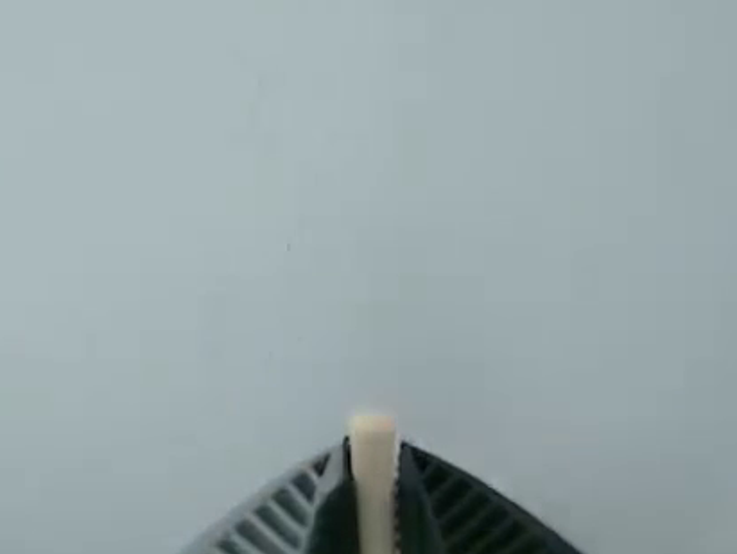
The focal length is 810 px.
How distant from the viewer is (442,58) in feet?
0.865

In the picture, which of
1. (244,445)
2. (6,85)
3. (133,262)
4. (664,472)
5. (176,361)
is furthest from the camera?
(664,472)

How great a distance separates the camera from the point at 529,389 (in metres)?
0.342

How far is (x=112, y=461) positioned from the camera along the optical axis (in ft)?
1.116

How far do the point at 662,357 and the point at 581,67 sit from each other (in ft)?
0.447

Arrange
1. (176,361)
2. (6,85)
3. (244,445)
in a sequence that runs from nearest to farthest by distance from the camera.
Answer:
1. (6,85)
2. (176,361)
3. (244,445)

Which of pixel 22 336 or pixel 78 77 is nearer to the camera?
pixel 78 77

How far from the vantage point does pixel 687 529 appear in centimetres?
39.9

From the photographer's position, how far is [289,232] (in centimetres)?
29.2

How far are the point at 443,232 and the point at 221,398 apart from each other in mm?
113

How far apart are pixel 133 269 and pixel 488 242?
12.8 centimetres

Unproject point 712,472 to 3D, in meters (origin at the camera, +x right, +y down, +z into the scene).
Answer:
(0.167, 0.094, 0.378)

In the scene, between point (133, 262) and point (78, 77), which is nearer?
point (78, 77)

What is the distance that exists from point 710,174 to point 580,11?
8.2cm

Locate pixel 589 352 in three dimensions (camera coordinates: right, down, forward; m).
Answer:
(0.093, 0.032, 0.334)

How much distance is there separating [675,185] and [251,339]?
169mm

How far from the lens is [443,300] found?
313 mm

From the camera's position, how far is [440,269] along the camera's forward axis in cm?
30.5

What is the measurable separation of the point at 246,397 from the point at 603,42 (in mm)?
189

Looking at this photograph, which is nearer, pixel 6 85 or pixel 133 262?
pixel 6 85

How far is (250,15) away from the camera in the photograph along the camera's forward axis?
25.2 cm

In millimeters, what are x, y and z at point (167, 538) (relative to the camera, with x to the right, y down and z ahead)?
(-91, 119, 368)

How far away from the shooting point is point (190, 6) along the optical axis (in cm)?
25.0
